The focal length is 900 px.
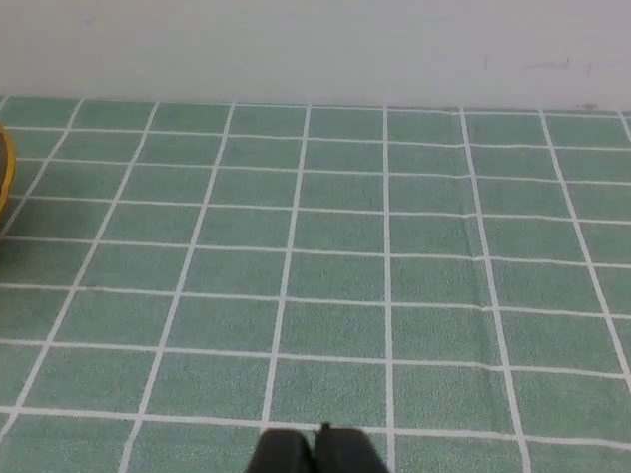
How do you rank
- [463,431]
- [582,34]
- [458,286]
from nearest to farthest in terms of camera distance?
[463,431] < [458,286] < [582,34]

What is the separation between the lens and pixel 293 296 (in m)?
0.42

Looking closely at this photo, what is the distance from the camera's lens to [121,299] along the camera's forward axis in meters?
0.41

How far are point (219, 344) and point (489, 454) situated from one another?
0.12 metres

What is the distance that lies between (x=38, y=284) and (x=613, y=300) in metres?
0.27

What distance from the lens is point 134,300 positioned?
411 mm

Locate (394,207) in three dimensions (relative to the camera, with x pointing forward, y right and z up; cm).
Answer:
(48.9, 4.3, 1.6)

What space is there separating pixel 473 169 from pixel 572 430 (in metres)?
0.21

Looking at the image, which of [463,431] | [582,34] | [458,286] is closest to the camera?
[463,431]

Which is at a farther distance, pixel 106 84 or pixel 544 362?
pixel 106 84

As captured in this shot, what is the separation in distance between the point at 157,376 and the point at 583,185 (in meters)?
0.27

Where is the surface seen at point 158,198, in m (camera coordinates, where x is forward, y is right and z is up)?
(0.492, -0.086, 0.021)

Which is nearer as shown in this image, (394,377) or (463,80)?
(394,377)

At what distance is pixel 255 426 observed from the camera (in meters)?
0.34

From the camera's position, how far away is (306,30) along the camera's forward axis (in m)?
0.57

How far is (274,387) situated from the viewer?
0.36 metres

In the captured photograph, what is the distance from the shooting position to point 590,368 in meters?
0.38

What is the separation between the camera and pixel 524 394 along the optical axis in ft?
1.21

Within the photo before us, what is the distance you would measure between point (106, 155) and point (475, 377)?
0.27 m

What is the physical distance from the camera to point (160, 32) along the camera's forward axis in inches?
22.59

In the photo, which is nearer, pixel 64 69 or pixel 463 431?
pixel 463 431

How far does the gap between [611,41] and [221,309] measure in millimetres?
316

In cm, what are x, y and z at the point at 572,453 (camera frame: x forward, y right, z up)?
(34.2, 9.6, -8.2)
